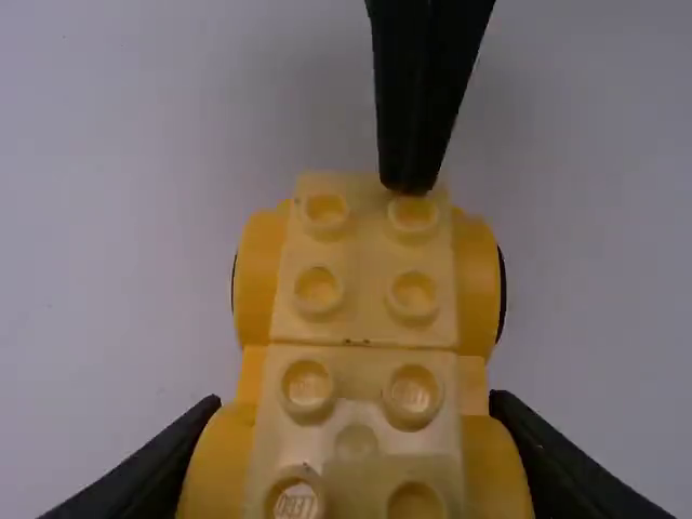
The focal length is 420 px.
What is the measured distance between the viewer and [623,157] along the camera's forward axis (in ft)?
0.49

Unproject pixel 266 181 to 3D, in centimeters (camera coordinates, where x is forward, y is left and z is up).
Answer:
(14.3, 3.0, 2.8)

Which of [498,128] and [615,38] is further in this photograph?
[615,38]

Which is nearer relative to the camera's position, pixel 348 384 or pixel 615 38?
pixel 348 384

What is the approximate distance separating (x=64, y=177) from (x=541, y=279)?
0.16 metres

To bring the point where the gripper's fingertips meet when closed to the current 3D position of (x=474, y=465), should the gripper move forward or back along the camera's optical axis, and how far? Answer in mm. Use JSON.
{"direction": "back", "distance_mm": 30}

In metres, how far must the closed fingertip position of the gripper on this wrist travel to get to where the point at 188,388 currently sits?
0.04

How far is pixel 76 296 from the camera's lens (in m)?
0.12

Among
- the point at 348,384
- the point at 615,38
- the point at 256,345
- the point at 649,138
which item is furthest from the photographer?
the point at 615,38

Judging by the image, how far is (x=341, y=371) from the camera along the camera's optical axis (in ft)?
0.21

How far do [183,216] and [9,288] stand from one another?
0.05m

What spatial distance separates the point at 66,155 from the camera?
5.88 inches

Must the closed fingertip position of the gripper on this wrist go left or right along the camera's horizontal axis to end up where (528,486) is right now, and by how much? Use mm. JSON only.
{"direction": "right", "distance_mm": 23}

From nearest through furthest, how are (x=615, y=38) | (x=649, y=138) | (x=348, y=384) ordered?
1. (x=348, y=384)
2. (x=649, y=138)
3. (x=615, y=38)

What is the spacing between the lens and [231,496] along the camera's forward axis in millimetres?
60

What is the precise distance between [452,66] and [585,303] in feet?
0.28

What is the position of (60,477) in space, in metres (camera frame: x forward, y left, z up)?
(0.096, 0.068, -0.049)

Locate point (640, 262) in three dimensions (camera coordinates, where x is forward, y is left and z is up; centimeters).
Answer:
(12.6, -8.6, 0.0)

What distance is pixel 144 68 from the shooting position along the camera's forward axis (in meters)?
0.17

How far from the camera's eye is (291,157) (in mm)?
148

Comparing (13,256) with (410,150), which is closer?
(410,150)

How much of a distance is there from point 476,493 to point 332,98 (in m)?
0.14

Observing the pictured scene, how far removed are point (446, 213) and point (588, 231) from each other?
2.99 inches

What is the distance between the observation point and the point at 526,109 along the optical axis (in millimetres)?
161

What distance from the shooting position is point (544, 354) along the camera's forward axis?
11.1cm

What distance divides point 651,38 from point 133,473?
0.24 metres

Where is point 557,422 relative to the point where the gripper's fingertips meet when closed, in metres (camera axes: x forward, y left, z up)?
(0.007, -0.049, -0.004)
